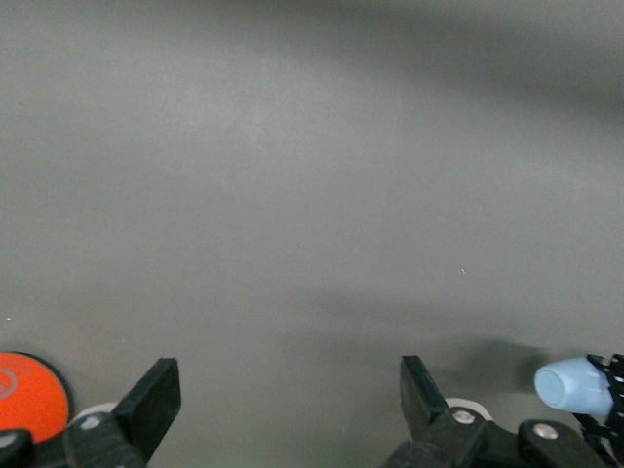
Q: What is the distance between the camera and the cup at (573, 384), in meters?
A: About 0.510 m from the camera.
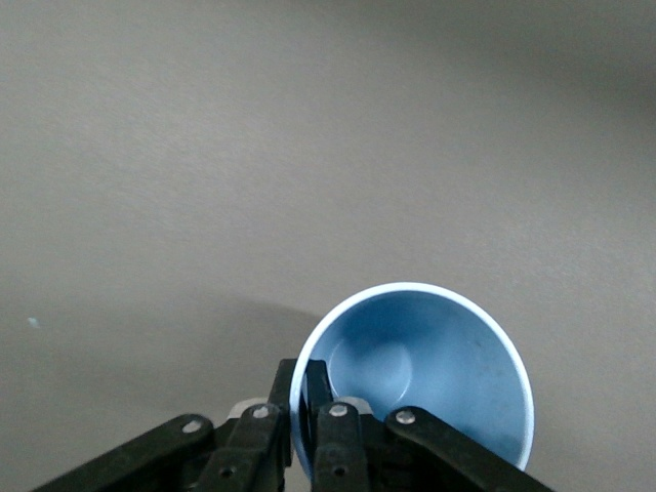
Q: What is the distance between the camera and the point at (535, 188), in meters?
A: About 0.282 m from the camera.
